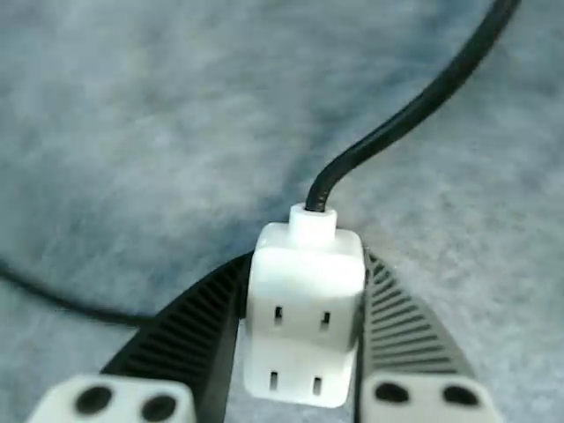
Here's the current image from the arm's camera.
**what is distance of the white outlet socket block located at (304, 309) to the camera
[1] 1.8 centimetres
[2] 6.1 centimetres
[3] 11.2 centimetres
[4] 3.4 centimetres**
3

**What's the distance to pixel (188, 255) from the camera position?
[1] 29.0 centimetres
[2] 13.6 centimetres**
2

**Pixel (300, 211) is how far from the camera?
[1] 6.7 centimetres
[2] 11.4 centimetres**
2

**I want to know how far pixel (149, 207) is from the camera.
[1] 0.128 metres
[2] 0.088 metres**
1

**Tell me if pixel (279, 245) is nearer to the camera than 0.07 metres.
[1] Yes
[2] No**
2

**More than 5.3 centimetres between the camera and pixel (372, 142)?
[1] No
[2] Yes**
2

